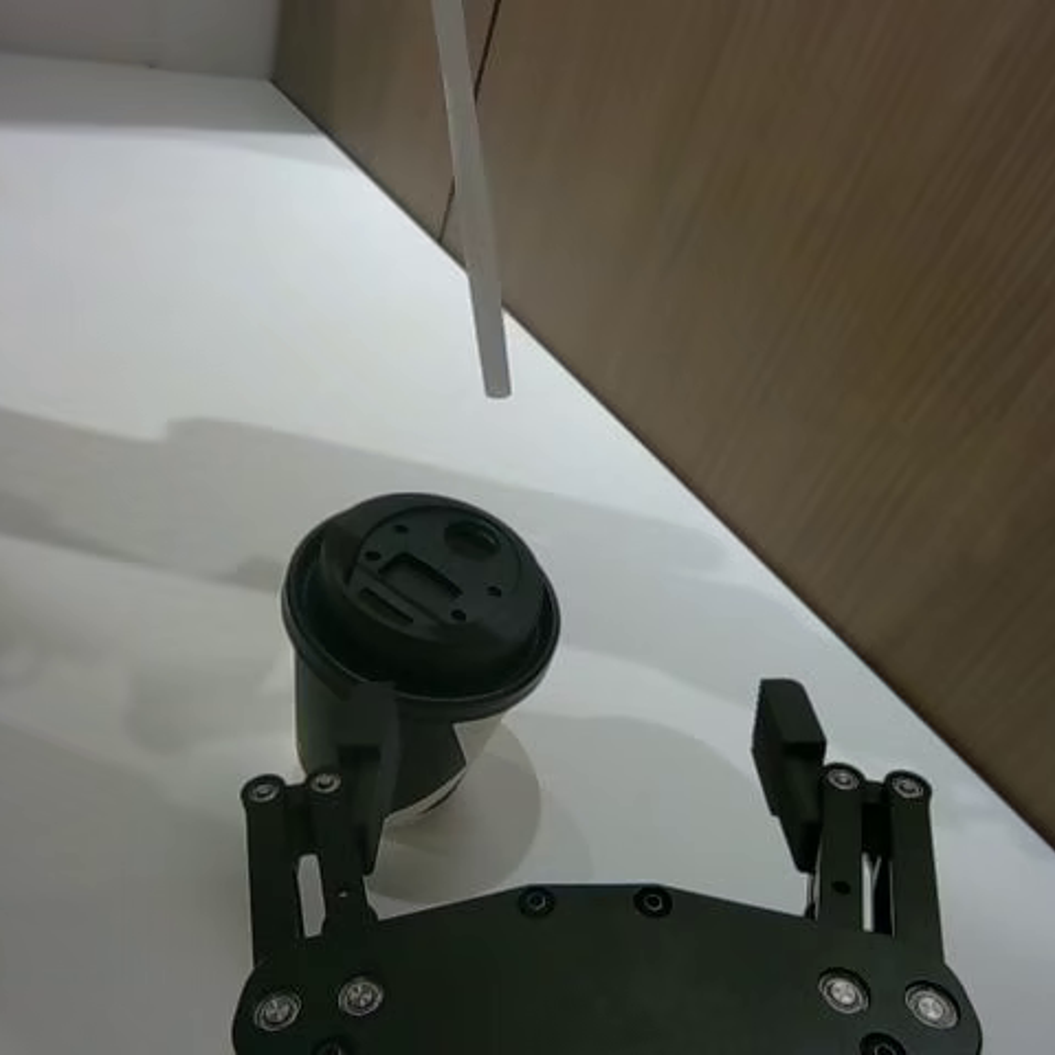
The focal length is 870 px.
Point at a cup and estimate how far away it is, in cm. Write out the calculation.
Location: (414, 594)
Endpoints: (294, 559), (497, 720)
Size in pixels = sqrt((497 - 294)^2 + (720 - 559)^2) = 259 px
Physical size ≈ 7.8 cm
Depth = focal length * physical size / size in pixels = 870 * 7.8 / 259 = 26.2 cm
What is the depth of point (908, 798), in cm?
14.2
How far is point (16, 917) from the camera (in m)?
0.261
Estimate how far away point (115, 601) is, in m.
0.350
